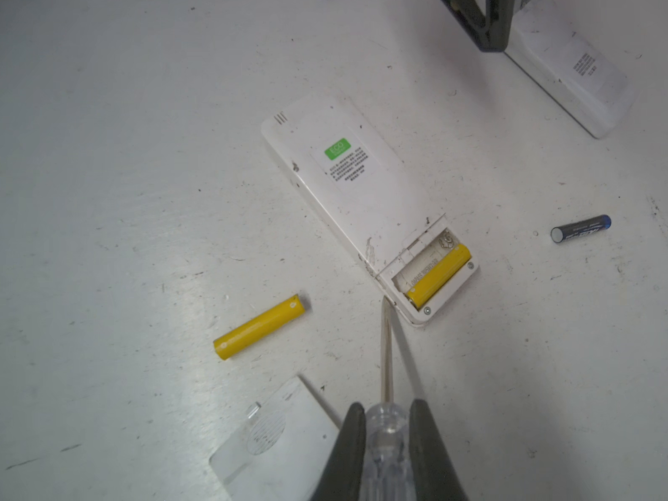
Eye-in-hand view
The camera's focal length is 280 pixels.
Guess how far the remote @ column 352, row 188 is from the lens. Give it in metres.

About 0.160 m.

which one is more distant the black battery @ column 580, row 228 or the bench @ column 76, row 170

The black battery.

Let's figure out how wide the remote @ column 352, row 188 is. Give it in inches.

About 2.2 in.

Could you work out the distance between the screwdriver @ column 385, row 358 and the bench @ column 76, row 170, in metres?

About 0.187 m.

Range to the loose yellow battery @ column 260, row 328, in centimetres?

About 13.7 cm.

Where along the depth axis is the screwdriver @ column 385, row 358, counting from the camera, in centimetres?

About 14.2 cm.

